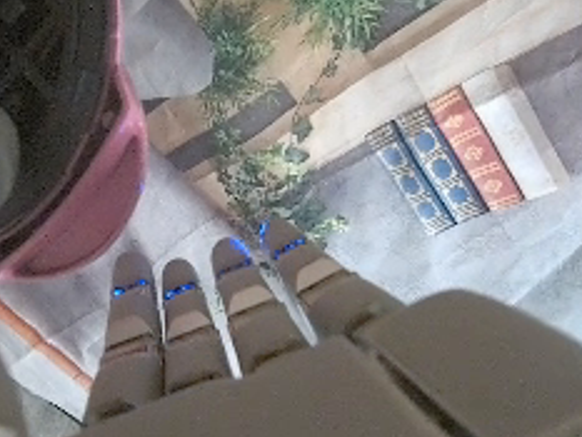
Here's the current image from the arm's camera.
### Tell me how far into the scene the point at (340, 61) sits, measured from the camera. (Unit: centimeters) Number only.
55.5

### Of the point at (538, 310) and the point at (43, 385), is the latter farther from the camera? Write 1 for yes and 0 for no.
1

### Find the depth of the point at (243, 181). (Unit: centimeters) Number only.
64.4

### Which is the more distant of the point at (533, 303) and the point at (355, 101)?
point at (533, 303)

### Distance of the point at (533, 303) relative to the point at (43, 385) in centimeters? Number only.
80.5

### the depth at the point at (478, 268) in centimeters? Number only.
69.1

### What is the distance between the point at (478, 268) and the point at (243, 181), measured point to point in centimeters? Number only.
28.2

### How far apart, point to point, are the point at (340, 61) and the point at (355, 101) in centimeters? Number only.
4.2

